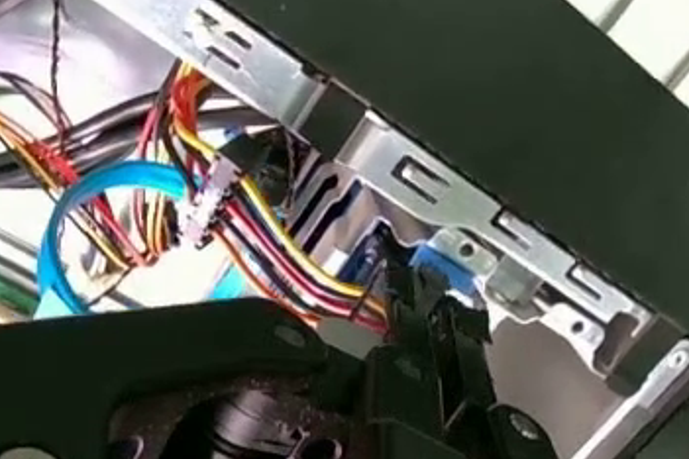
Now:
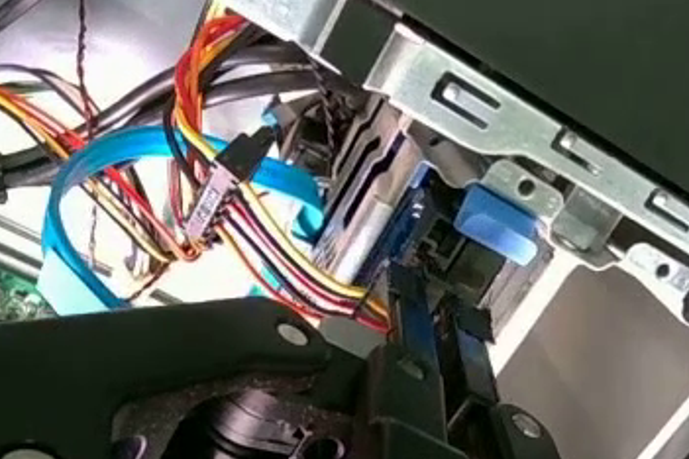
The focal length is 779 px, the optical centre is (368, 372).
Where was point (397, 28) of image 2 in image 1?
[367, 114]
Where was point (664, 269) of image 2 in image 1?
[579, 326]
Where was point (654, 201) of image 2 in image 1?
[573, 272]
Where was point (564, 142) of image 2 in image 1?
[501, 220]
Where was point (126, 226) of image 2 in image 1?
[87, 230]
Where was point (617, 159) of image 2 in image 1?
[544, 237]
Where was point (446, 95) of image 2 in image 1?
[404, 173]
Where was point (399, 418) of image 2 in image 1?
on the gripper
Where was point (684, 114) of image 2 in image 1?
[601, 206]
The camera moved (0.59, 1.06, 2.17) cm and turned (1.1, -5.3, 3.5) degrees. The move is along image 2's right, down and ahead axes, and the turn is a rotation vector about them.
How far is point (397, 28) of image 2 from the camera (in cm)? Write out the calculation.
Same point in image 1: (367, 114)
Lens distortion: small
With the camera's turn undone = (367, 114) rotated by (-1.1, 5.3, -3.5) degrees = (424, 128)
Shift in y = 128 − 28 = 100 px
Pixels from centre = 128 − 372 = -244 px
Depth = (focal length × move down − pixels from centre × move ahead) ÷ shift = (779 × 1.06 − (-244) × 2.17) ÷ 100 = (825.74 − (-529.48)) ÷ 100 = 1355.22 ÷ 100 = 13.6 cm
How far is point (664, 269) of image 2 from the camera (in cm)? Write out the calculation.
Same point in image 1: (579, 326)
Lens distortion: small
With the camera's turn undone = (579, 326) rotated by (-1.1, 5.3, -3.5) degrees = (655, 324)
Shift in y = 324 − 269 = 55 px
Pixels from centre = 324 − 372 = -48 px
Depth = (focal length × move down − pixels from centre × move ahead) ÷ shift = (779 × 1.06 − (-48) × 2.17) ÷ 55 = (825.74 − (-104.16)) ÷ 55 = 929.9 ÷ 55 = 16.9 cm
